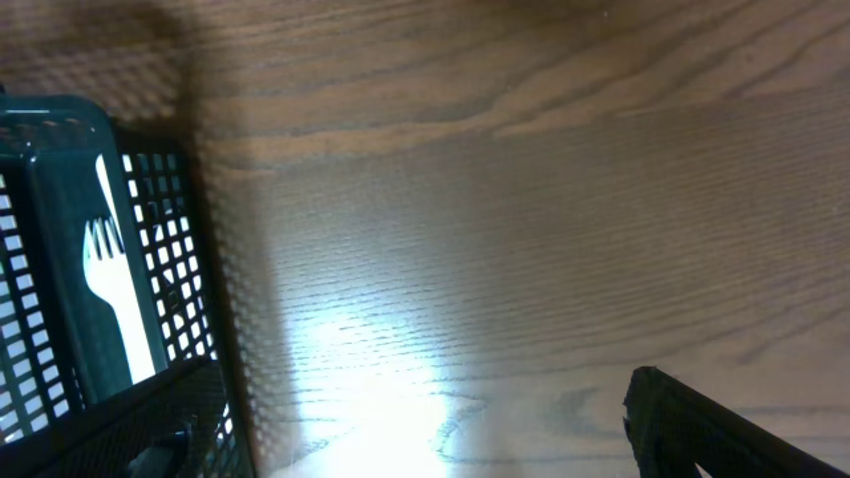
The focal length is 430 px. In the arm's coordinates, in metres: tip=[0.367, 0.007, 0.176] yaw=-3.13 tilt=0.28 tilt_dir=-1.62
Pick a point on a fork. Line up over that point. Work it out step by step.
Fork: pixel (104, 258)
Going straight down, the gripper lands at: (417, 247)
Offset right in the image: about -0.198 m
Offset up in the image: about -0.006 m
Image right, in the arm's axes = (cos(yaw), sin(yaw)) = (cos(-3.13), sin(-3.13)) = (-1.000, -0.012)
Image up, in the arm's axes = (-sin(yaw), cos(yaw)) = (0.012, -1.000)
Move = offset right * image right + offset up * image up = -0.198 * (-1.000, -0.012) + (-0.006) * (0.012, -1.000) = (0.198, 0.008) m
Goal = tip + move = (0.367, 0.007) + (0.198, 0.008) = (0.565, 0.015) m
Distance to move = sqrt(0.198^2 + 0.008^2) = 0.198 m
Lined up before moving (within 0.02 m)? 0.198 >= 0.02, so no
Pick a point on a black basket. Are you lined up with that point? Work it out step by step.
Black basket: pixel (63, 356)
Going straight down, the gripper lands at: (417, 247)
Offset right in the image: about -0.230 m
Offset up in the image: about -0.070 m
Image right, in the arm's axes = (cos(yaw), sin(yaw)) = (cos(-3.13), sin(-3.13)) = (-1.000, -0.012)
Image up, in the arm's axes = (-sin(yaw), cos(yaw)) = (0.012, -1.000)
Move = offset right * image right + offset up * image up = -0.230 * (-1.000, -0.012) + (-0.070) * (0.012, -1.000) = (0.229, 0.073) m
Goal = tip + move = (0.367, 0.007) + (0.229, 0.073) = (0.596, 0.080) m
Distance to move = sqrt(0.229^2 + 0.073^2) = 0.240 m
Lined up (within 0.02 m)? 0.240 >= 0.02, so no
